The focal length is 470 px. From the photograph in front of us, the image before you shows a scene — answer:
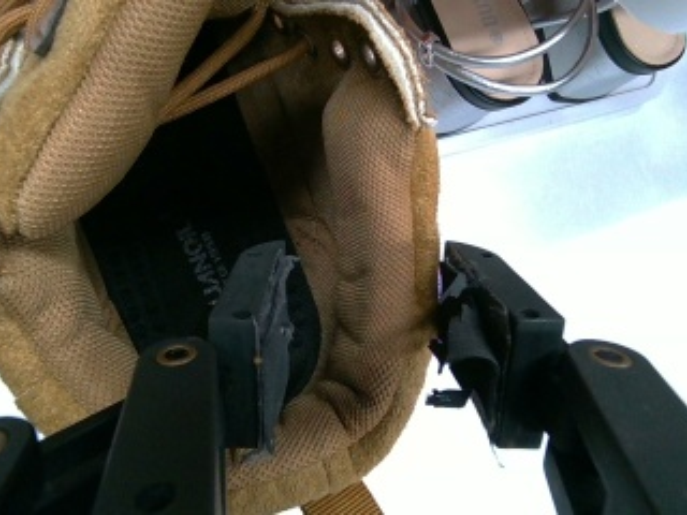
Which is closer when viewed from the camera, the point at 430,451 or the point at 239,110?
the point at 239,110

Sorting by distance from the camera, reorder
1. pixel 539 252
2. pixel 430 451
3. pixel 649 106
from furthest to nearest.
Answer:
1. pixel 649 106
2. pixel 539 252
3. pixel 430 451

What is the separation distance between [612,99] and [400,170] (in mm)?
285

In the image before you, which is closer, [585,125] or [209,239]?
[209,239]

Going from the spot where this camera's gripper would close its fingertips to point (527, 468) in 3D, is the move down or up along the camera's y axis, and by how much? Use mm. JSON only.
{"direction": "down", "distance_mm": 122}

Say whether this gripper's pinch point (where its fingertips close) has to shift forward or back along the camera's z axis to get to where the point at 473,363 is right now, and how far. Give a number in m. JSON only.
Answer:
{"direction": "back", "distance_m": 0.032}

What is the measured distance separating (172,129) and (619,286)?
0.297 meters

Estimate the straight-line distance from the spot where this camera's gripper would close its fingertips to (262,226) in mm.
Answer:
82

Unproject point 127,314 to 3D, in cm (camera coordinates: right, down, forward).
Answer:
(-7.9, 2.1, 16.6)

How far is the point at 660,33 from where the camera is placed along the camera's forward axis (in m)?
0.247

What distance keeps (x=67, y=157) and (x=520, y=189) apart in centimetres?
26.7

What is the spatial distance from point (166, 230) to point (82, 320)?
0.086m

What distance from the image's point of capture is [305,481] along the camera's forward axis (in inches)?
3.79

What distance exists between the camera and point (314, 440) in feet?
0.319

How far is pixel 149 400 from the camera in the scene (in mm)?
59

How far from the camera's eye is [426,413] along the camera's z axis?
0.863 ft

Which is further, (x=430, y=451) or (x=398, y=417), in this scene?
(x=430, y=451)

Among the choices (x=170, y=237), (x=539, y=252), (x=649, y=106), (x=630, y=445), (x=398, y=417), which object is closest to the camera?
(x=630, y=445)

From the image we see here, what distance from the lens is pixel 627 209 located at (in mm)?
324

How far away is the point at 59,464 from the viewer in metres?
0.061

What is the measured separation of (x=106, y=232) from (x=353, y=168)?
11.5 centimetres

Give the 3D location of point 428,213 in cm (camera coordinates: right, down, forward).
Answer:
(1.7, -0.9, 9.5)

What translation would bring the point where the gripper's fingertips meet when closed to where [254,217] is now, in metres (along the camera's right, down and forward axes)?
(-0.041, -0.022, 0.070)

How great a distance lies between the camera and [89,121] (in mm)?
75

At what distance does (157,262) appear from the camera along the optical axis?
17.1 cm

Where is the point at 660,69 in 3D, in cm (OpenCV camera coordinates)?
(16.7, -9.9, 25.1)

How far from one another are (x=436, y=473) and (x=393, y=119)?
0.766 ft
